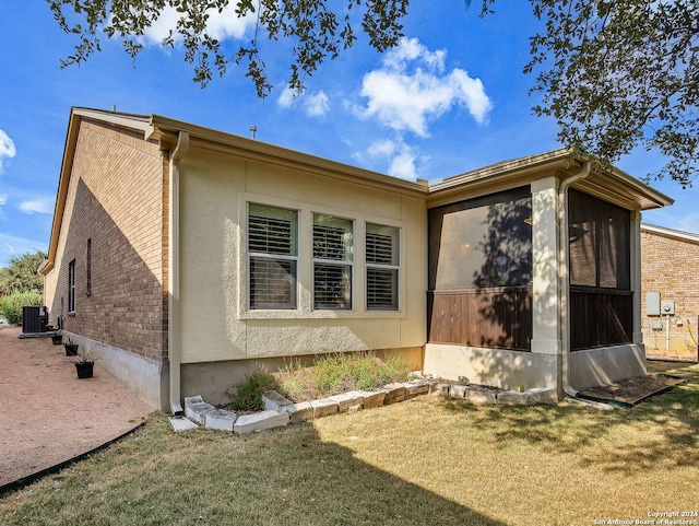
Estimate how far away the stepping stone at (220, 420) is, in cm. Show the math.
Opposite edges: (204, 420), (235, 420)
Physical span ≈ 36.7 cm
Span in pixels = 235 - 204 = 31 px
Focal length ≈ 410 px
Distance from the camera = focal length · physical span / span in pixels = 410 · 36.7 / 31 = 485.4 cm
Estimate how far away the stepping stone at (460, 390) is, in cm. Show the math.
Opposite edges: (449, 390), (467, 392)
Physical span ≈ 29.2 cm
Span in pixels = √((467 - 449)² + (392 - 390)²) = 18 px
Distance from the camera = focal length · physical span / span in pixels = 410 · 29.2 / 18 = 665.1 cm
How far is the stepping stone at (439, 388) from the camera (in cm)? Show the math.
Opposite edges: (430, 388), (449, 390)
Physical span ≈ 32.4 cm
Span in pixels = √((449 - 430)² + (390 - 388)²) = 19 px
Distance from the camera = focal length · physical span / span in pixels = 410 · 32.4 / 19 = 699.2 cm
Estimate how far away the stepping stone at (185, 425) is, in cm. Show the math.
Opposite edges: (171, 426), (198, 426)
Physical span ≈ 32.2 cm
Span in pixels = 198 - 171 = 27 px
Distance from the camera = focal length · physical span / span in pixels = 410 · 32.2 / 27 = 489.0 cm
